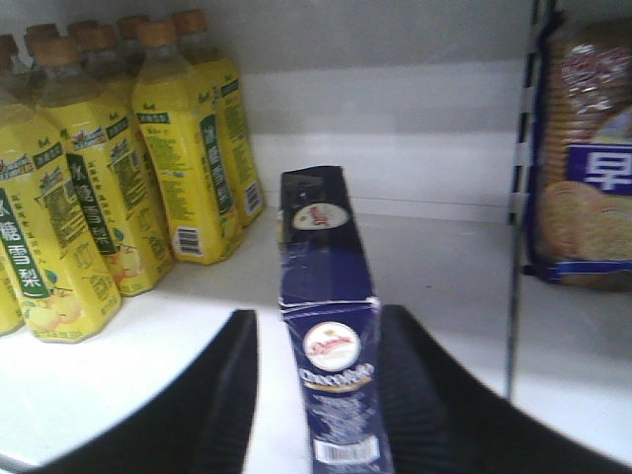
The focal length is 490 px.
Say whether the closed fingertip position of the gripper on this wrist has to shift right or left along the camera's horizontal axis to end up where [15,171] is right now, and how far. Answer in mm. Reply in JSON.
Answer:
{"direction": "left", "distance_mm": 198}

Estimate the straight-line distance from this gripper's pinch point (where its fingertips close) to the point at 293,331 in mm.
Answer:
88

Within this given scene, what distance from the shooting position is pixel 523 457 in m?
0.061

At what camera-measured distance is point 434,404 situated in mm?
76

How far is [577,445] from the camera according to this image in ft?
0.214

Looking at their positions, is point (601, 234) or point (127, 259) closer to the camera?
point (601, 234)

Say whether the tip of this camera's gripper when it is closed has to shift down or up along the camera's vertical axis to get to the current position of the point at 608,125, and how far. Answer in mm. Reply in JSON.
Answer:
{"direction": "up", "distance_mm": 94}

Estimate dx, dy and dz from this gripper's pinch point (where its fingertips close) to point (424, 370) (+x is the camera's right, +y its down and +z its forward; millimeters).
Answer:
(19, -4, -34)

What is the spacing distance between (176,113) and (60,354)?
21.1cm

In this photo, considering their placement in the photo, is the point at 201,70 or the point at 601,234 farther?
the point at 201,70

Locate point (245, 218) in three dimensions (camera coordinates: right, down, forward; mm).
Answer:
(-74, -4, 519)

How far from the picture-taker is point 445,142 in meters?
0.460

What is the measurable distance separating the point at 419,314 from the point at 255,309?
133 mm

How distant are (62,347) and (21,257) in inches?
3.25

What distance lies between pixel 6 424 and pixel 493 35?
461 millimetres

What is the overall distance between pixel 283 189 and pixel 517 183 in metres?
0.254

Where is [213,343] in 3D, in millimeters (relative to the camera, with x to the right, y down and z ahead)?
(-20, 24, 96)

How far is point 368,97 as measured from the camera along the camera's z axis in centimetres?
46.5

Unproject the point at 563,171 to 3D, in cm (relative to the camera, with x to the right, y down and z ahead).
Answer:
(17.8, -3.6, 35.0)

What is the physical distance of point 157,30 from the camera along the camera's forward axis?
0.398 meters

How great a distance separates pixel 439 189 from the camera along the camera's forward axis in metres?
0.486

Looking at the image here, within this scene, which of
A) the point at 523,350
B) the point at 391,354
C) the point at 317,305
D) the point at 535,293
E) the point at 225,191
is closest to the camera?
the point at 391,354

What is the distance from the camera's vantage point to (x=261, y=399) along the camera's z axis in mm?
319

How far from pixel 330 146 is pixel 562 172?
0.227m

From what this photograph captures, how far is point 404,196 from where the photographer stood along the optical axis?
504mm

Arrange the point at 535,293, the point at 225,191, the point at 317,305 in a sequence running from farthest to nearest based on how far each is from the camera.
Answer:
the point at 225,191 > the point at 535,293 > the point at 317,305
